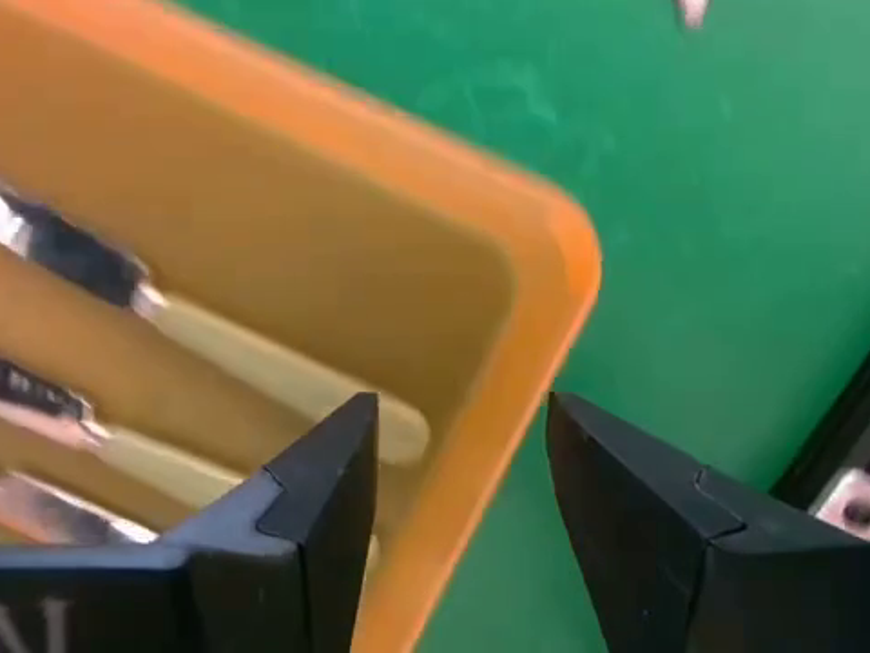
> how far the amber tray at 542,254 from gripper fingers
The distance from the fingertips to the amber tray at 542,254 is 9.8cm.
